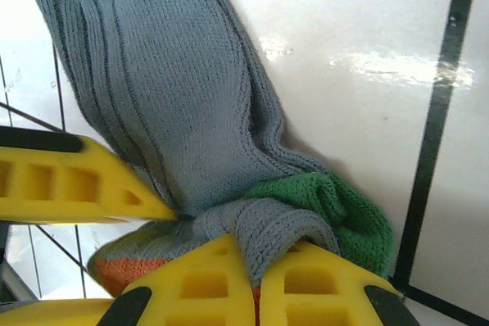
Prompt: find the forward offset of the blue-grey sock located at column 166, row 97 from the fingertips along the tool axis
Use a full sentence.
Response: For the fingertips to be even with the blue-grey sock located at column 166, row 97, the arm must advance 42 millimetres.

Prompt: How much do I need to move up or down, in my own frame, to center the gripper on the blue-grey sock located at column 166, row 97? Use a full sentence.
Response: In the wrist camera image, the vertical offset of the blue-grey sock located at column 166, row 97 from the gripper's pointing line is 32 millimetres up.

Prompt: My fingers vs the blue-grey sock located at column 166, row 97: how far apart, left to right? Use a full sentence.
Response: The lateral offset of the blue-grey sock located at column 166, row 97 from the gripper fingertips is 32 millimetres to the left.

